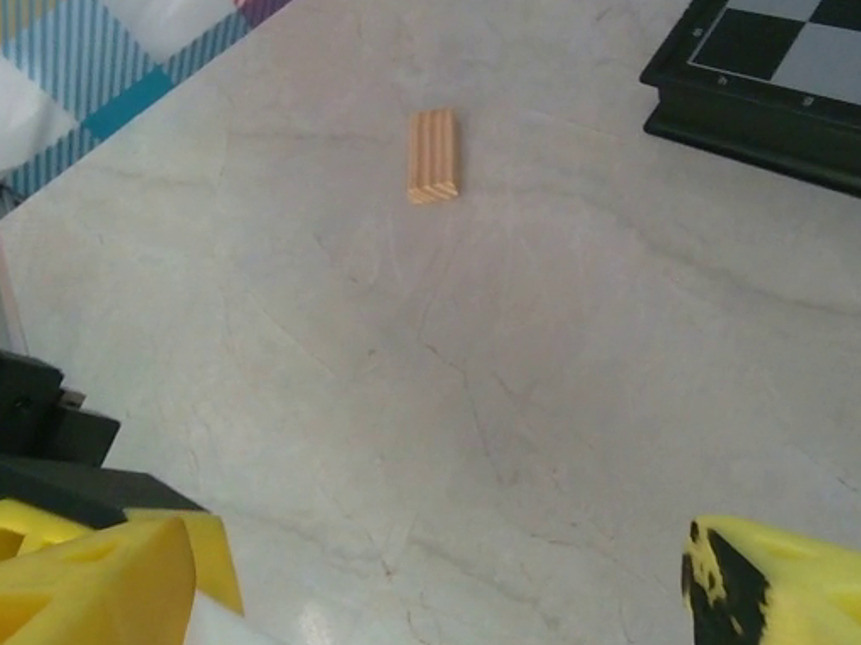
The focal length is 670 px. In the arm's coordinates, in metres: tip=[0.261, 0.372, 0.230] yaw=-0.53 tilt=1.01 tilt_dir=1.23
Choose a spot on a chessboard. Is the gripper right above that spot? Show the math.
Chessboard: pixel (817, 61)
Going straight down, the gripper lands at: (586, 637)
Offset right in the image ≈ 0.142 m
Offset up in the image ≈ 0.236 m
Image right, in the arm's axes = (cos(yaw), sin(yaw)) = (cos(-0.53), sin(-0.53)) = (0.863, -0.506)
Image up, in the arm's axes = (-sin(yaw), cos(yaw)) = (0.506, 0.863)
Move = offset right × image right + offset up × image up = 0.142 × (0.863, -0.506) + 0.236 × (0.506, 0.863) = (0.242, 0.132) m
Target = tip + move = (0.261, 0.372) + (0.242, 0.132) = (0.503, 0.504) m
Distance to move = √(0.242² + 0.132²) = 0.276 m
Lined up (within 0.02 m)? 0.276 ≥ 0.02, so no
